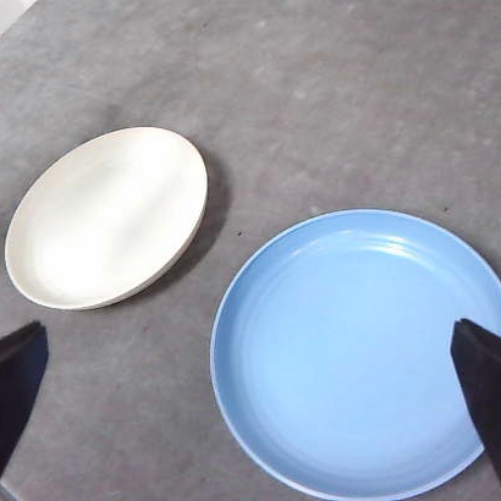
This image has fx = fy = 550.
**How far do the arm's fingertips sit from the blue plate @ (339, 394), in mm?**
264 millimetres

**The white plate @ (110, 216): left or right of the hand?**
left

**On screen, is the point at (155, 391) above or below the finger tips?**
below

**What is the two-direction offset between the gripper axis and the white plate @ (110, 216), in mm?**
132 millimetres to the left and 127 millimetres down

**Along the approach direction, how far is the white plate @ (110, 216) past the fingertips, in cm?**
38.1 centimetres

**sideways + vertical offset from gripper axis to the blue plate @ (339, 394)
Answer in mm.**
58 millimetres to the right and 174 millimetres down

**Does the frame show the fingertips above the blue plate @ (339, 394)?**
yes

